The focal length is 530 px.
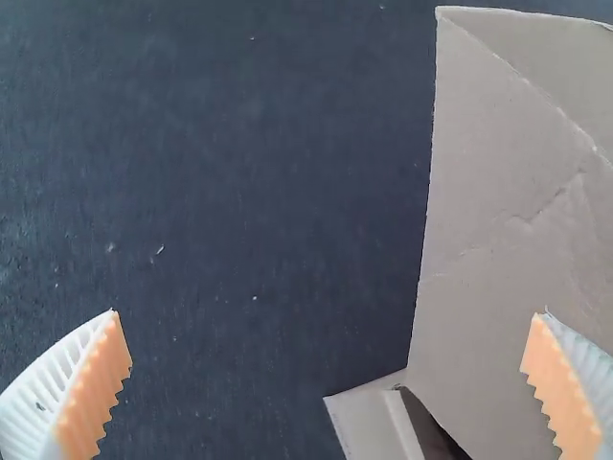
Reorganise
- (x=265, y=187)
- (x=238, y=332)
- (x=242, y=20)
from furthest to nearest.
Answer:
(x=242, y=20), (x=265, y=187), (x=238, y=332)

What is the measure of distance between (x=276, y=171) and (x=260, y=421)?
13.5cm

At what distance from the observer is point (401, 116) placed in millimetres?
329

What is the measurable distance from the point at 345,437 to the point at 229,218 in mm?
128

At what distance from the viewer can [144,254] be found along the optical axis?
0.256 metres

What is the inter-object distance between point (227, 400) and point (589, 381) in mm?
188

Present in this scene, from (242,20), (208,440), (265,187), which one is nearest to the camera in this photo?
(208,440)

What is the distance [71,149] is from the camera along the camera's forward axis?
26.1 centimetres

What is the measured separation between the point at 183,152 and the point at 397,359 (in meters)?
0.162

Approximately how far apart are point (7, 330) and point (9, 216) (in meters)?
0.063

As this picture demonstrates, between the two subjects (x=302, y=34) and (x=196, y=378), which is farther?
(x=302, y=34)

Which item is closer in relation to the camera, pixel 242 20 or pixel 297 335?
pixel 297 335

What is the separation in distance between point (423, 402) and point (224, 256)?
13.2 centimetres

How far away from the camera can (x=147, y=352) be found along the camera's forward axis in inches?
9.46

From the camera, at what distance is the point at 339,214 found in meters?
0.293

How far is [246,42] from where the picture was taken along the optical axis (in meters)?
0.316

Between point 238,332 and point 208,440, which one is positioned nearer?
point 208,440

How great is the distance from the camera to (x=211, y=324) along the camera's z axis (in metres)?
0.254

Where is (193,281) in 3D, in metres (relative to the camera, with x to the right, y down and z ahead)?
(-0.069, 0.021, 0.259)

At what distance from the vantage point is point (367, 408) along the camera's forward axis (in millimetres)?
200

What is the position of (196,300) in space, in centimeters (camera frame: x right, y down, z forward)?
(-6.7, 3.0, 25.6)

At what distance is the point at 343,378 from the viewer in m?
0.264

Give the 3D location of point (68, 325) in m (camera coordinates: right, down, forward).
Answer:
(-0.131, 0.043, 0.232)
